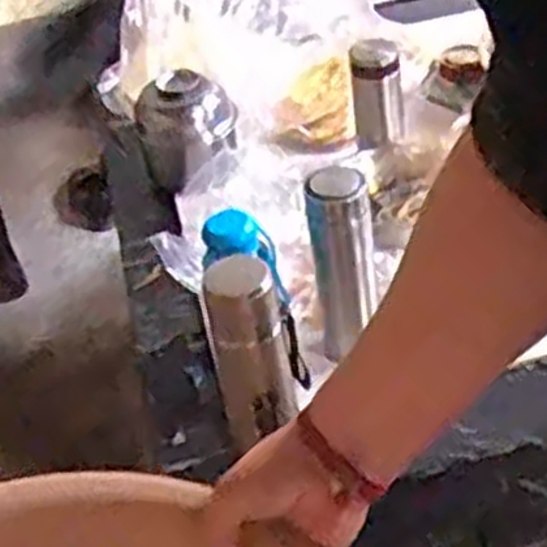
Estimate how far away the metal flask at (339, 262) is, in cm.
102.6
